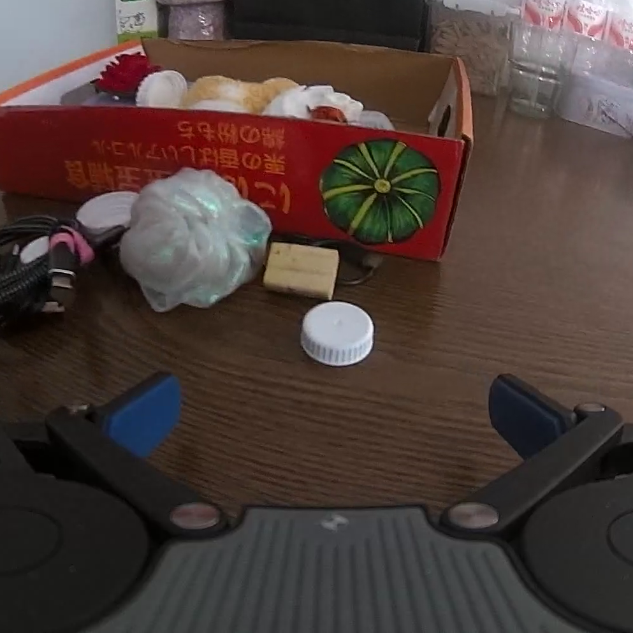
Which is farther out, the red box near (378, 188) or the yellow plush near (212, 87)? the yellow plush
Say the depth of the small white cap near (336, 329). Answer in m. about 0.195 m
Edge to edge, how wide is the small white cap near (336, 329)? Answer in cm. about 3.0 cm
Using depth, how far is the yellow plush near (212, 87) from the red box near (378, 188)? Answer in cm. about 16.0 cm
